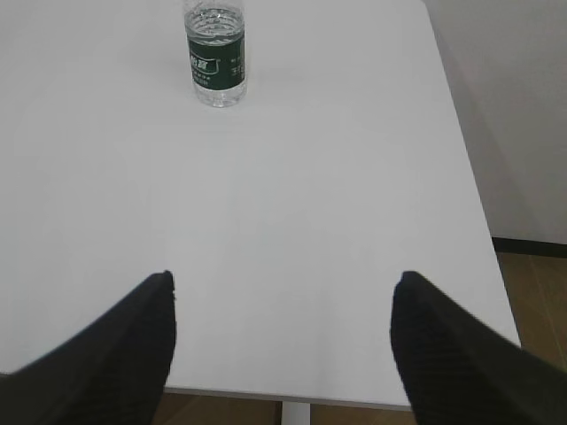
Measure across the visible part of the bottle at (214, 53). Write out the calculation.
Physical size ≈ 5.6 cm
Endpoints: (189, 54), (245, 52)
Size in the image = √((245 - 189)² + (54 - 52)²) = 56 px
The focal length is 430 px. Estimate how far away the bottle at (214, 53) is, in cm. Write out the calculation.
Distance = focal length · physical size / size in the image = 430 · 5.6 / 56 = 43.0 cm
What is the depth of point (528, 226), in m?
1.22
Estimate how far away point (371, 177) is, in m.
0.45
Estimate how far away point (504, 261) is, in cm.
138.7
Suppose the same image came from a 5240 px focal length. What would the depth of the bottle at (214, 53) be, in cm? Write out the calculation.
Distance = focal length · physical size / size in the image = 5240 · 5.6 / 56 = 524.0 cm
